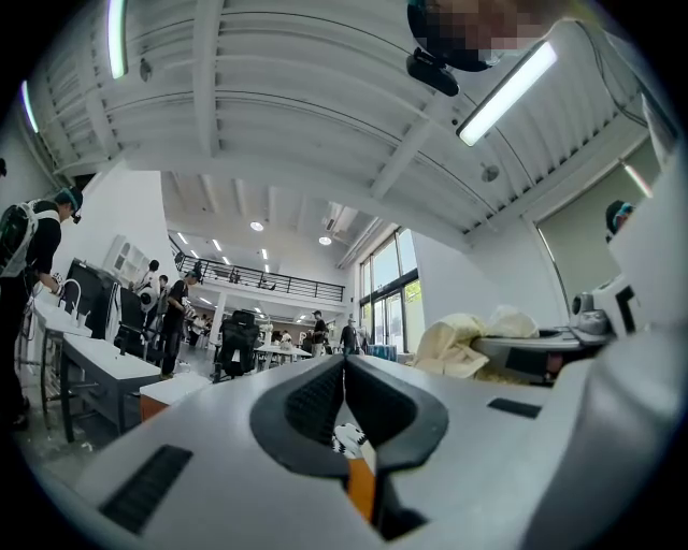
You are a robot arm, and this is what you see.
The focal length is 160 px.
The distance between the lens and pixel <384, 303> is 5.23 m.
The distance between the lens and pixel <373, 328> is 5.49 m.
The distance between the lens and pixel <486, 299> is 2.10 m.
The distance between the lens and pixel <427, 147> is 1.32 m.
The distance between the lens and pixel <248, 246> is 6.13 m.
The distance between the lens and pixel <399, 263> is 4.85 m.
The distance from pixel <427, 147> to pixel <486, 299> is 2.37 m.
